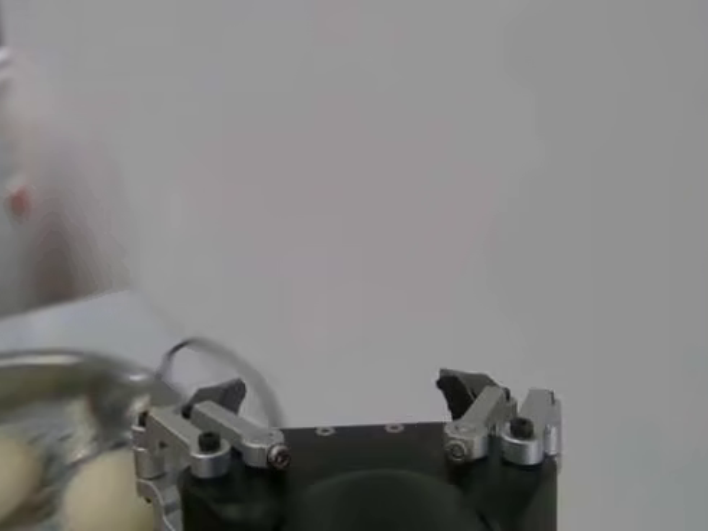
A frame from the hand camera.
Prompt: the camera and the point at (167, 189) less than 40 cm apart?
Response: nope

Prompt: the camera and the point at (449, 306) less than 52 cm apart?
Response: yep

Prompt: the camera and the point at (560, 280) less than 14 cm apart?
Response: nope

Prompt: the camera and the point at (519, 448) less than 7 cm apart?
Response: nope

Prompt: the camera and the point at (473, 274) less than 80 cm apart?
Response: yep

